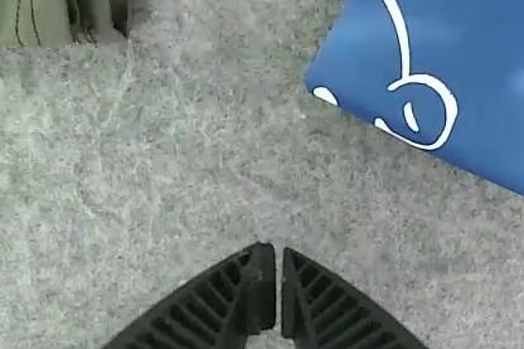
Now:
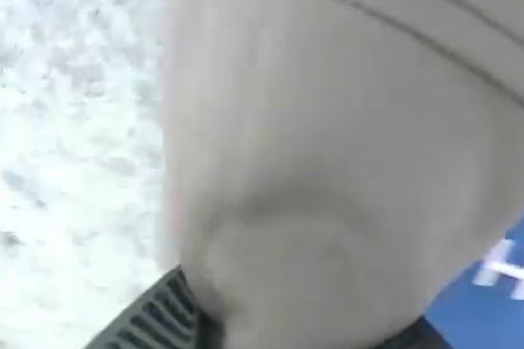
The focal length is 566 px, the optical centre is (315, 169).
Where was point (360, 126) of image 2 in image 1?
out of view
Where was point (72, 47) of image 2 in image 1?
out of view
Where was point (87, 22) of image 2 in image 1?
out of view
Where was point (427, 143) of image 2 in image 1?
out of view
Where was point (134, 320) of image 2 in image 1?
on the gripper
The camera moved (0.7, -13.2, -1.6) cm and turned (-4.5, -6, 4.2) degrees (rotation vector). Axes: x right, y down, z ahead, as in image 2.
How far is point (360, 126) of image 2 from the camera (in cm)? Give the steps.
Match in image 1: out of view, so can't triangulate
Depth ≈ 13.0 cm
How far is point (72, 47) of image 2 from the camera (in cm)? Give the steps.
Match in image 1: out of view, so can't triangulate
Depth ≈ 22.6 cm
